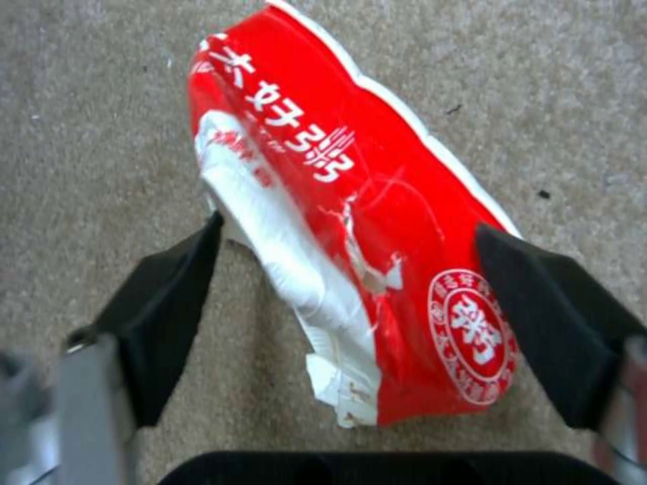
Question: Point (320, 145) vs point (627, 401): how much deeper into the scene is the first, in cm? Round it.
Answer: 6

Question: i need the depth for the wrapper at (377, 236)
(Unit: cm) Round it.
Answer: 11

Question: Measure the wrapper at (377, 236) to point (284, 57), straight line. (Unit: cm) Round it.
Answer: 7

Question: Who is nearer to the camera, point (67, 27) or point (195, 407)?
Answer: point (195, 407)

